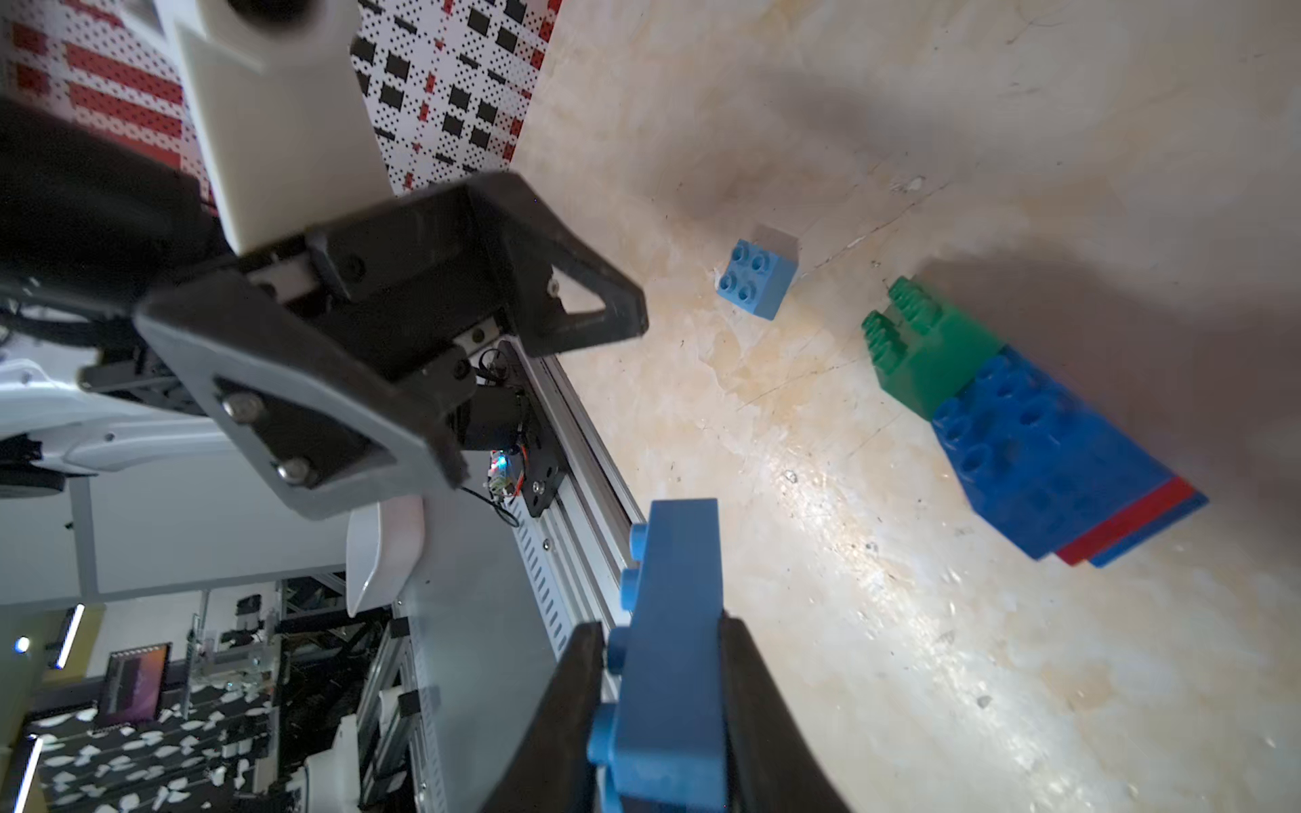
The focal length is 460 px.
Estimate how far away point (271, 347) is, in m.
0.10
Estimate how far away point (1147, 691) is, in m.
0.14
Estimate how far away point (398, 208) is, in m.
0.14
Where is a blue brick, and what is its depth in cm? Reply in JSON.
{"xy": [1050, 469], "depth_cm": 10.5}
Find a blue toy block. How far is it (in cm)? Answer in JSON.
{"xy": [756, 278], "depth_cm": 24.9}
